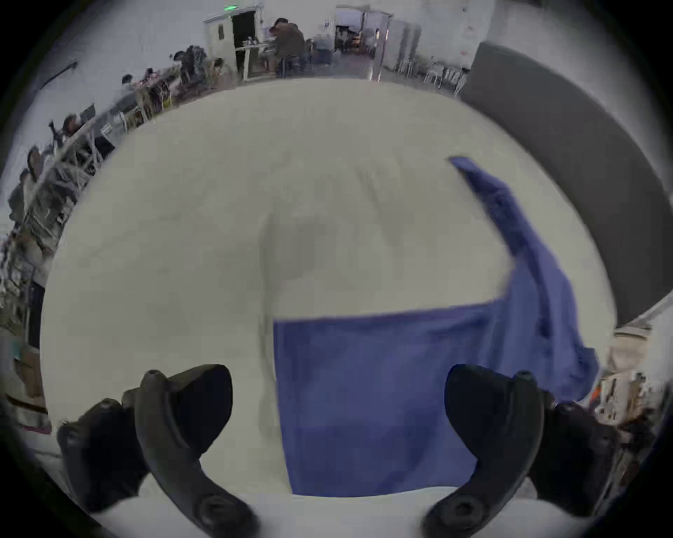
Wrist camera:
Find out if pixel <408, 296> is farther than 10 centimetres from the camera

yes

What's the distance from my viewpoint to pixel <303, 182>? Round it. Say it as you would aloud.

twenty-six centimetres

Please report the distance between the lens and pixel <309, 353>. Round it. Say it as you would aloud.

seventeen centimetres

Is it more than 20 centimetres from the camera to pixel <351, 400>?

no

